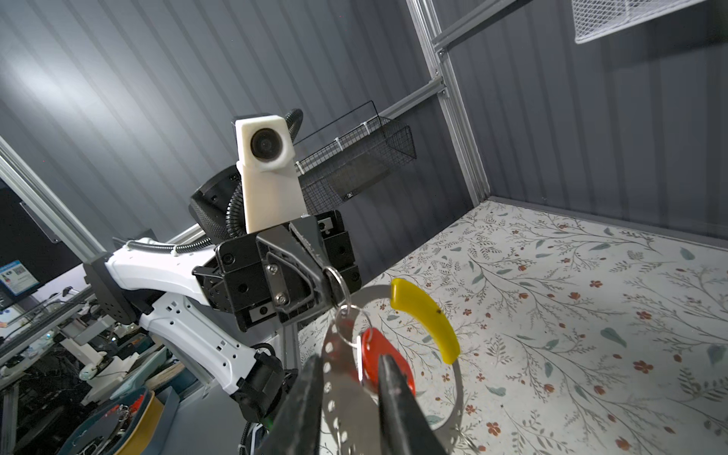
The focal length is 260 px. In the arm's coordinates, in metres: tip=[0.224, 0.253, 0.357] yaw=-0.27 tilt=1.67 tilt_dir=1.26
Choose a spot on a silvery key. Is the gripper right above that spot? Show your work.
Silvery key: at (360, 358)
Spot straight below the gripper: (359, 387)
Gap right in the picture ≈ 0.002 m
Gap up in the picture ≈ 0.009 m
Picture right, in the arm's axes = (cos(yaw), sin(yaw)) = (cos(-0.27), sin(-0.27)) = (0.964, -0.267)
Picture up, in the arm's axes = (-sin(yaw), cos(yaw)) = (0.267, 0.964)
Move = gap right × picture right + gap up × picture up = 0.002 × (0.964, -0.267) + 0.009 × (0.267, 0.964) = (0.004, 0.008) m
Target = tip + move = (0.224, 0.253) + (0.004, 0.008) = (0.228, 0.261) m
Length of the move = √(0.004² + 0.008²) = 0.009 m
Lined up (within 0.02 m)? 0.009 < 0.02, so yes
